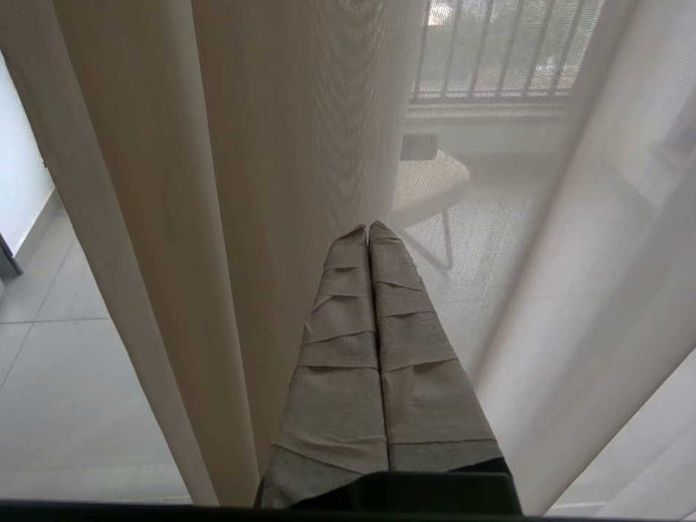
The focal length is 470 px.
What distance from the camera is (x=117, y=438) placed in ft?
3.951

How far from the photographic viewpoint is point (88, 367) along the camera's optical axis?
135.7 cm

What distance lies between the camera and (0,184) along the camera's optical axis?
1521 millimetres

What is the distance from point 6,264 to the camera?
154.0 cm

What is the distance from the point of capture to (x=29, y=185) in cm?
170.4

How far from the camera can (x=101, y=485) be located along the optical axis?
1117 millimetres

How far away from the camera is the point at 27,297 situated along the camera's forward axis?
153.6 centimetres

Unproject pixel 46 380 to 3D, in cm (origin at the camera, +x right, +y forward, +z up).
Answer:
(-87.3, 131.3, -34.7)

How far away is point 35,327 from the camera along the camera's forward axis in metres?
1.448

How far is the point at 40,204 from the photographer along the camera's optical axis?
1.774 meters
